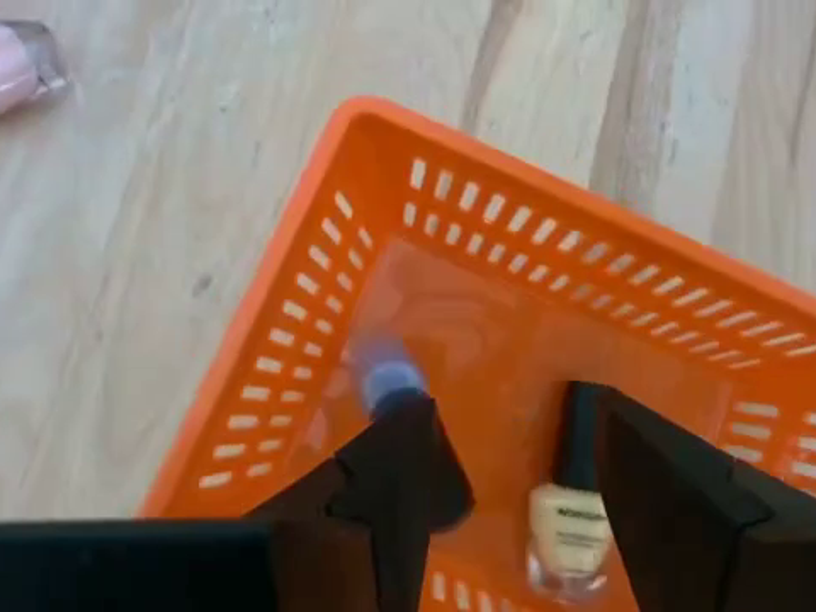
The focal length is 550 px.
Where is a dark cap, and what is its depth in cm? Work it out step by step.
Position in the image: (577, 461)
Edges: (575, 488), (580, 382)
Apparent size = √((580 - 575)² + (488 - 382)²) = 106 px
Actual size ≈ 3.1 cm
Depth = focal length · actual size / apparent size = 550 · 3.1 / 106 = 16.1 cm
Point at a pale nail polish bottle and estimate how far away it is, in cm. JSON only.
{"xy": [568, 519], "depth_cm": 15.5}
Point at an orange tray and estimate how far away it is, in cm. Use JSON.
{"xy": [441, 249], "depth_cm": 17.1}
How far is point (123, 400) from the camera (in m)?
0.159
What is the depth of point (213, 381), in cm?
10.9
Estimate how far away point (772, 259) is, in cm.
19.1
